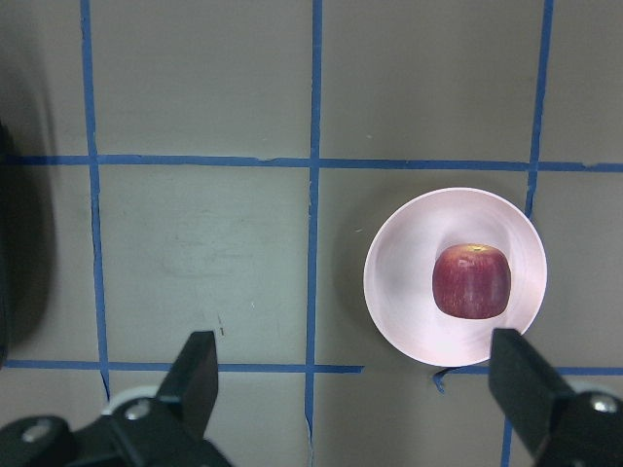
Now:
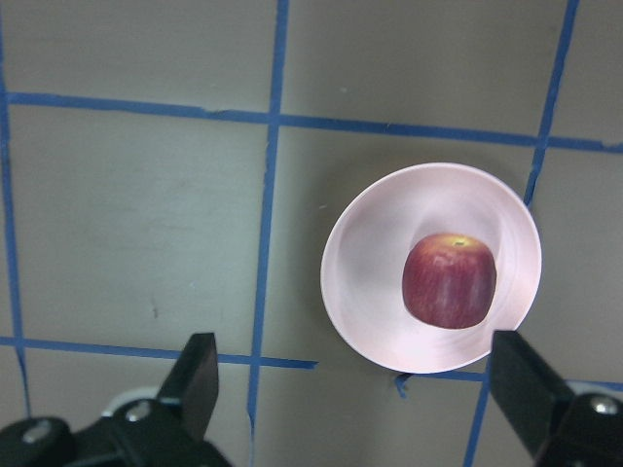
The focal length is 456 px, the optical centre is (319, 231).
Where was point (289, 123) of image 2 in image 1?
[327, 165]
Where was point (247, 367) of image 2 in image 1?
[303, 375]
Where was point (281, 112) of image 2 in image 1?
[320, 157]
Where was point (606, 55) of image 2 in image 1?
[577, 92]
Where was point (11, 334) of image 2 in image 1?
[97, 358]
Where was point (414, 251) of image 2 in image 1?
[440, 258]
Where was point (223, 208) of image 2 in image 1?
[276, 237]
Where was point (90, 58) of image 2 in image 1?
[166, 125]
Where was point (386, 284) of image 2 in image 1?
[418, 292]
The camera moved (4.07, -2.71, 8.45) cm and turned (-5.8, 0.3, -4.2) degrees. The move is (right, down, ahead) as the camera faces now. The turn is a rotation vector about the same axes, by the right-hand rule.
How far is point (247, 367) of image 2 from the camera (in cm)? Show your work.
Same point in image 1: (303, 375)
Lens distortion: small
With the camera's turn undone = (303, 375) rotated by (5.8, -0.3, 4.2) degrees = (292, 324)
Shift in x = 292 - 247 = 45 px
Pixels from centre = 292 - 319 = -27 px
Depth = (focal length * move right - pixels from centre * move ahead) / shift = (456 * 4.07 - (-27) * 8.45) / 45 = (1855.92 - (-228.15)) / 45 = 2084.07 / 45 = 46.3 cm
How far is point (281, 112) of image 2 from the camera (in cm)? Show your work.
Same point in image 1: (320, 157)
Lens distortion: small
With the camera's turn undone = (320, 157) rotated by (5.8, -0.3, 4.2) degrees = (325, 109)
Shift in x = 325 - 281 = 44 px
Pixels from centre = 325 - 319 = 6 px
Depth = (focal length * move right - pixels from centre * move ahead) / shift = (456 * 4.07 - 6 * 8.45) / 44 = (1855.92 - 50.7) / 44 = 1805.22 / 44 = 41.0 cm
